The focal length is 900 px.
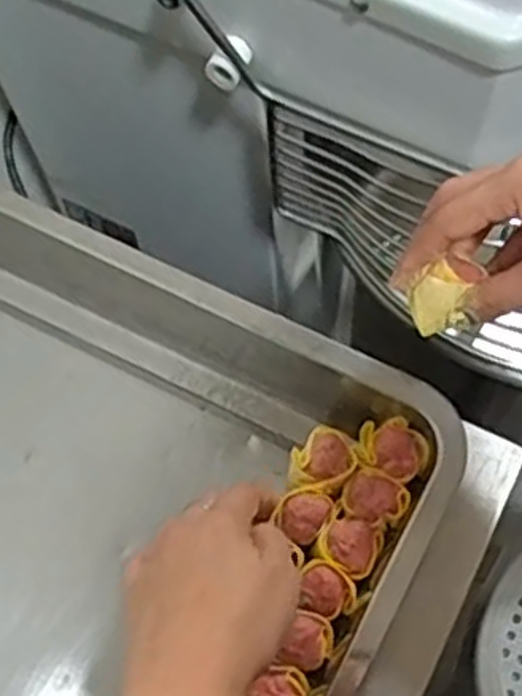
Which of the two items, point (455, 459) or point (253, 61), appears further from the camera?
point (253, 61)

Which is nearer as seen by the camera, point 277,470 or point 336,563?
point 336,563

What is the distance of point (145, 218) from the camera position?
97.2 centimetres

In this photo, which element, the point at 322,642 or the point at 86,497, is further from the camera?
the point at 86,497

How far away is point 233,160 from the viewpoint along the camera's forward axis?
0.79m

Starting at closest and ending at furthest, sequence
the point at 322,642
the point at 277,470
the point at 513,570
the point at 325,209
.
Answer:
the point at 322,642 < the point at 277,470 < the point at 325,209 < the point at 513,570

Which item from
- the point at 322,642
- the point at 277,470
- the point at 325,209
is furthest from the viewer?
the point at 325,209

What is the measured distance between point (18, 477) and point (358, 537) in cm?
20.4

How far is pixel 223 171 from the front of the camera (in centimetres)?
81.3

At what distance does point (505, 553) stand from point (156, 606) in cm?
54.5

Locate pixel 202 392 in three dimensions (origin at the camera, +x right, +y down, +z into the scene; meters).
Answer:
(-0.033, 0.026, 0.517)

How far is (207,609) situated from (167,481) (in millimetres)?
151

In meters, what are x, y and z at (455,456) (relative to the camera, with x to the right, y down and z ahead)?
(0.099, 0.055, 0.445)

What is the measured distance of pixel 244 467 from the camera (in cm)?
49.9

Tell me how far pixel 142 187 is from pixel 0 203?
41.2cm

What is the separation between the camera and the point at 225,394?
1.688 ft

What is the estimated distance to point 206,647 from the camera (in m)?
0.34

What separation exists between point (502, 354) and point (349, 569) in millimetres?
315

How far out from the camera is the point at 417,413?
1.515 feet

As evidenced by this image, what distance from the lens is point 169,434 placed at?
20.16 inches

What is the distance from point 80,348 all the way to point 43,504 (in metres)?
0.09

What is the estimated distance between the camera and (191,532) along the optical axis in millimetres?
395

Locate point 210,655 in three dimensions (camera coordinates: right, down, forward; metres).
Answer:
(-0.020, 0.120, 0.341)
